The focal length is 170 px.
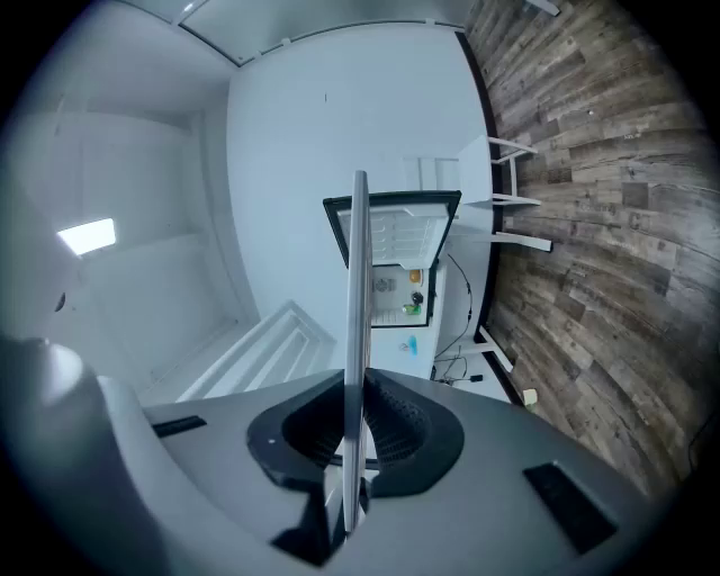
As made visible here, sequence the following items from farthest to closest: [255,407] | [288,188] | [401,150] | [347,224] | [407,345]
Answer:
[407,345] → [288,188] → [401,150] → [347,224] → [255,407]

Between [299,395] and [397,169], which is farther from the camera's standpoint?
[397,169]

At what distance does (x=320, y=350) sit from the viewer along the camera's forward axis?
1705 millimetres

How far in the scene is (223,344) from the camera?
1662 mm

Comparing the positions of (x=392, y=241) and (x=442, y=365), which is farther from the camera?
(x=442, y=365)

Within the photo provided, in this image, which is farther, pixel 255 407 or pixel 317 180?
pixel 317 180

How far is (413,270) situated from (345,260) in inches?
17.56

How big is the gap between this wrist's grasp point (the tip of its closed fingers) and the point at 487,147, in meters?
1.244

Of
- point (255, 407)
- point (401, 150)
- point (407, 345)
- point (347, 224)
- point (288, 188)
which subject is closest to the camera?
point (255, 407)

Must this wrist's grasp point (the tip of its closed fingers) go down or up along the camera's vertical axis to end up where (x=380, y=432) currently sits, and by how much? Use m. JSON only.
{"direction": "down", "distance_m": 0.035}

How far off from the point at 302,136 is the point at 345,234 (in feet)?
4.032

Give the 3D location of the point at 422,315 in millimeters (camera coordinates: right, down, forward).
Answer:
(391, 183, 1021)

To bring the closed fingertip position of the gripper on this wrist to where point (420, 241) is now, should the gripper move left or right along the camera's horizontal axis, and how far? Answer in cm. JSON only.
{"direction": "right", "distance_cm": 26.5}

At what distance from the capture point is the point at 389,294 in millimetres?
1176

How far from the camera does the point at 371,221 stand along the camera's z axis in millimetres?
603

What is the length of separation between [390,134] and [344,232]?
108.5 centimetres

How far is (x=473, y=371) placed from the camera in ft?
3.826

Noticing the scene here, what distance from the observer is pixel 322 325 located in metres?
1.727

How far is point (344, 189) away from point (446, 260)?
3.169ft

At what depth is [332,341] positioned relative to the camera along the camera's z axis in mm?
1774

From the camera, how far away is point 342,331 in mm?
1716

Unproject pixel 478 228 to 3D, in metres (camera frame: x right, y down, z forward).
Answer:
(0.992, -0.483, 1.212)

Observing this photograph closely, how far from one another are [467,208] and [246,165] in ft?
6.654

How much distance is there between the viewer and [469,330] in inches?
59.45

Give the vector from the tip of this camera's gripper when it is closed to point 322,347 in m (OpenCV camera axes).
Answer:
(-0.402, 0.601, 1.639)

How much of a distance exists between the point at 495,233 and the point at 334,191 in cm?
140.2

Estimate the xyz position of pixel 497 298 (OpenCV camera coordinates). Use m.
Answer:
(1.246, 0.111, 1.288)
